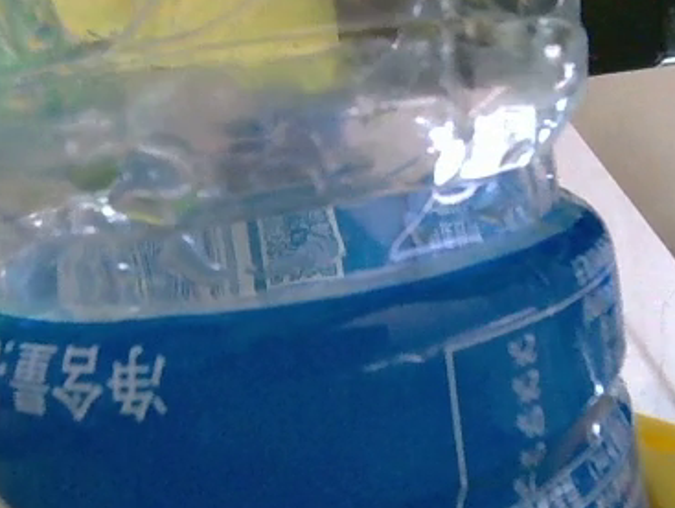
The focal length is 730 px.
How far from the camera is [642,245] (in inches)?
24.13

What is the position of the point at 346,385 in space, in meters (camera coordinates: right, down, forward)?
(0.001, 0.010, 0.057)

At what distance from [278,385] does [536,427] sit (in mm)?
22

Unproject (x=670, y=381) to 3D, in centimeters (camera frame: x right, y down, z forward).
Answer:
(24.0, 9.1, 53.5)

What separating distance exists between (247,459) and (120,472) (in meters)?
0.010

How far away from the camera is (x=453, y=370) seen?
0.192 feet

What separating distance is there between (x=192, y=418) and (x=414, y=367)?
1.8 cm

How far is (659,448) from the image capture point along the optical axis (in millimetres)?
81

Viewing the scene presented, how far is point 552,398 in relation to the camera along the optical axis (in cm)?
6.3

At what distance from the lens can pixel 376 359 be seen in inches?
2.28

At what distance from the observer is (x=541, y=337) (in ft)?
0.207

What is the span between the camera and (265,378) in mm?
57

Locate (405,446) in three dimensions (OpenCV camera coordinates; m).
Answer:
(0.005, 0.015, 0.058)

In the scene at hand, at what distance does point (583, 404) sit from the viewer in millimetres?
65

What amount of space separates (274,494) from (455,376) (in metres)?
0.017

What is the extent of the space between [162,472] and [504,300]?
0.031 m

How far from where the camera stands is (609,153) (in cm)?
69.3
